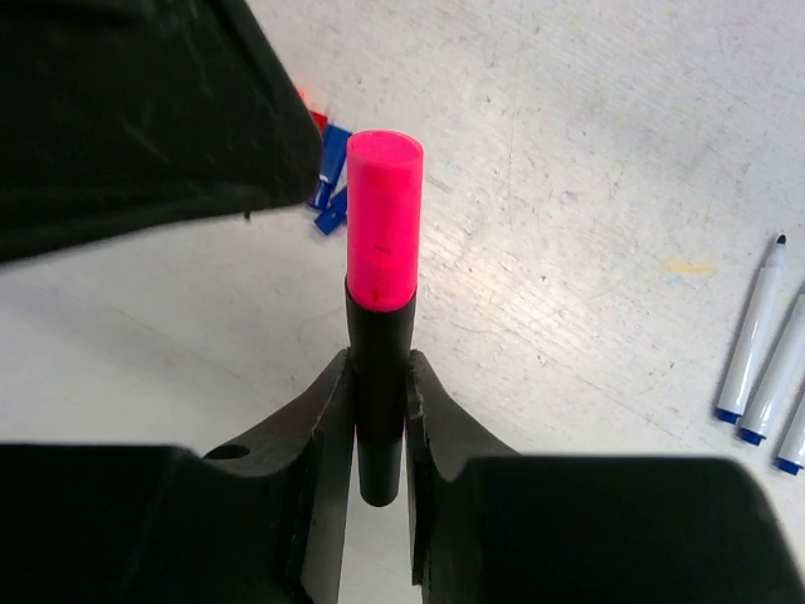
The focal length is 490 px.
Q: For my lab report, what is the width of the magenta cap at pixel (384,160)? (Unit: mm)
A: about 15 millimetres
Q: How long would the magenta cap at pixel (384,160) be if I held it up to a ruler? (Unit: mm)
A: about 37 millimetres
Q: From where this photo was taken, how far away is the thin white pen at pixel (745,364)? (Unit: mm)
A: about 217 millimetres
